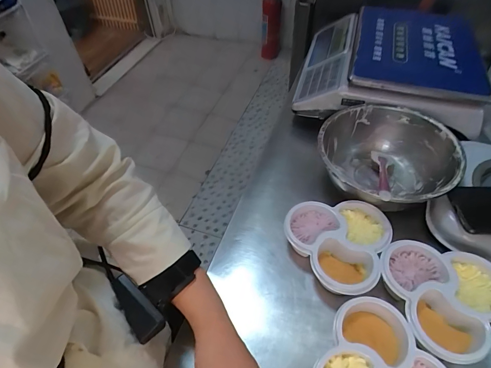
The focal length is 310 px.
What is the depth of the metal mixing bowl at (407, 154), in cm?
50.7
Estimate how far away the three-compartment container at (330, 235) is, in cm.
43.8
